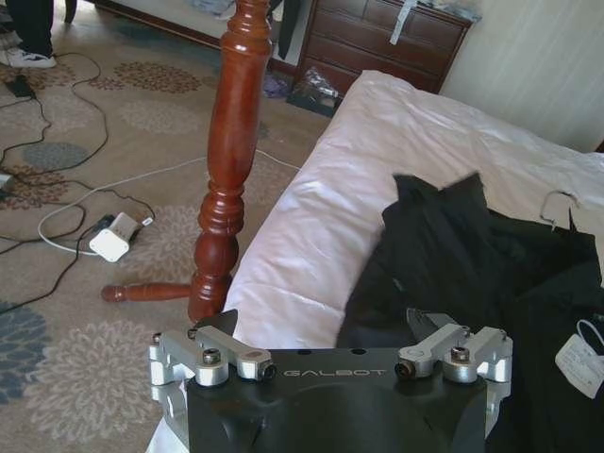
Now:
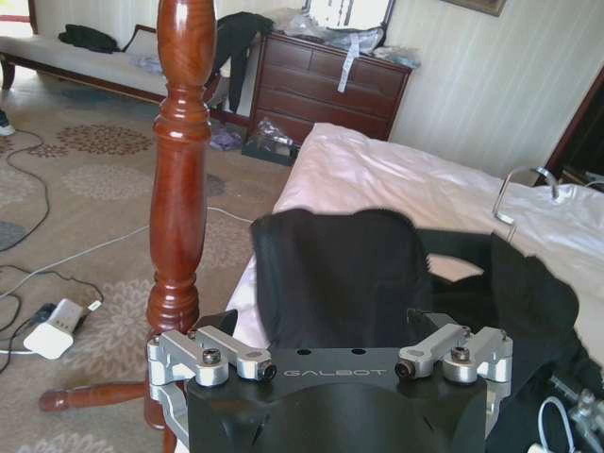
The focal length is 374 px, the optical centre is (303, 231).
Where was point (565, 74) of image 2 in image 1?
out of view
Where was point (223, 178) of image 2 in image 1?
[267, 124]
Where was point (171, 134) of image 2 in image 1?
[236, 47]
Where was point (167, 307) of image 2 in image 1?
[217, 212]
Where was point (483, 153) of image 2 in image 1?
[537, 121]
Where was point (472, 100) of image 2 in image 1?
[533, 62]
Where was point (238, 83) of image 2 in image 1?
[288, 29]
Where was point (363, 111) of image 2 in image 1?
[414, 66]
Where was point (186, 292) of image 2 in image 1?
[234, 201]
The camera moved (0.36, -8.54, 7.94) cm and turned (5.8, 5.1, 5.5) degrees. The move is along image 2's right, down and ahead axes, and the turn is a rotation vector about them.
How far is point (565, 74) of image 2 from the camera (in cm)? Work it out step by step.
Match in image 1: out of view, so can't triangulate
Depth by eye ≈ 317.3 cm
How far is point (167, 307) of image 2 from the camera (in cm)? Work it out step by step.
Match in image 1: (217, 212)
Lens distortion: small
Without the rotation = (217, 212) rotated by (-5.8, -5.1, -5.5) degrees = (181, 260)
Shift in y = 260 − 307 = -47 px
Pixels from centre = 260 − 231 = 29 px
Depth = (focal length × move down − pixels from centre × move ahead) ÷ shift = (374 × (-8.54) − 29 × 7.94) ÷ (-47) = (-3193.96 − 230.26) ÷ (-47) = -3424.22 ÷ (-47) = 72.9 cm
